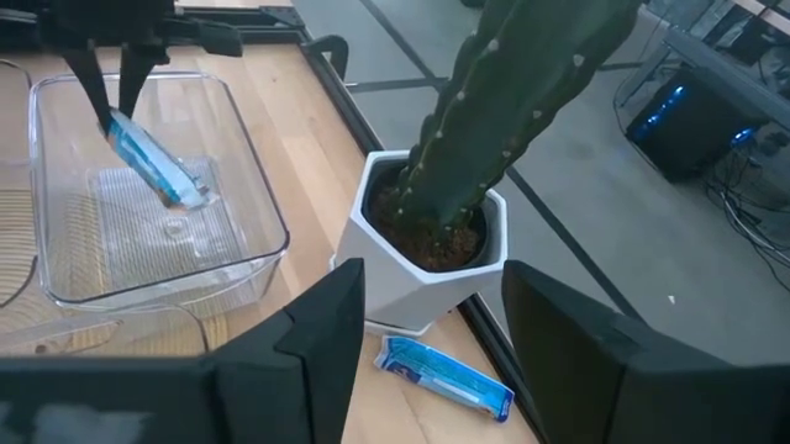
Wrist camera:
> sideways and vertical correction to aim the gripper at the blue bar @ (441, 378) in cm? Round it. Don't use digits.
three centimetres to the right; twenty-one centimetres down
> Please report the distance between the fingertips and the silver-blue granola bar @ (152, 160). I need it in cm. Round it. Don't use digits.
twenty-eight centimetres
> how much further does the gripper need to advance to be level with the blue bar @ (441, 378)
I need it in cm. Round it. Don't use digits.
nineteen centimetres
